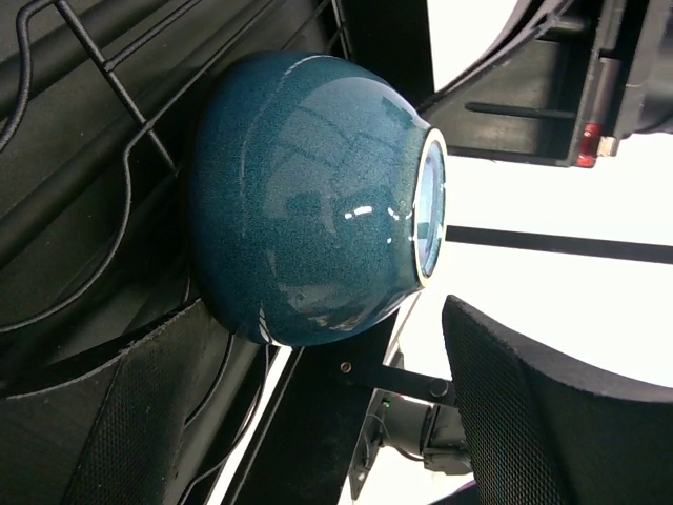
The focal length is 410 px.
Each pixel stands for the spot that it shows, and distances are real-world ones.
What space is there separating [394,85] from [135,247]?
18.6 centimetres

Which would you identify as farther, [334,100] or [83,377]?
[334,100]

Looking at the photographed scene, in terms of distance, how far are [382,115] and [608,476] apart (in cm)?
12.0

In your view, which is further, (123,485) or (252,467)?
(252,467)

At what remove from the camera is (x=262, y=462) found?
204 millimetres

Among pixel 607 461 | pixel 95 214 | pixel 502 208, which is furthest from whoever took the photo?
pixel 502 208

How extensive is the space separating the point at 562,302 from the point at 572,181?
208mm

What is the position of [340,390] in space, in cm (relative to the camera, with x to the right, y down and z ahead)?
(-0.2, 7.1, 21.6)

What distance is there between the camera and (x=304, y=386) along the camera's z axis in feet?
0.729

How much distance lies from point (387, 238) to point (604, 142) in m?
0.126

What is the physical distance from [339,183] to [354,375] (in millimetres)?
121

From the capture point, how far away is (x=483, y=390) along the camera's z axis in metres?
0.112

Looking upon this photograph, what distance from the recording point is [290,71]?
141 mm

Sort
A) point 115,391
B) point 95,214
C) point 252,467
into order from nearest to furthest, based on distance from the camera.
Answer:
point 115,391, point 95,214, point 252,467

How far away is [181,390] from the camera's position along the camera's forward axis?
0.123 m

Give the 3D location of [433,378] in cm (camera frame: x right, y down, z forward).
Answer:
(4.4, 6.0, 20.0)

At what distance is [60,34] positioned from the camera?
12.8 centimetres

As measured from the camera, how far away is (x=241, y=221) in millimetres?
130

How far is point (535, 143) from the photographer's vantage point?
198mm

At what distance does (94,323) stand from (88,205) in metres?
0.042

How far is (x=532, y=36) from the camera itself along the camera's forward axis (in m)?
0.182

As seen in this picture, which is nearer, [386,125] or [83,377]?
[83,377]

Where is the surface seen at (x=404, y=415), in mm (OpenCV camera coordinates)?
(78, 204, 525)
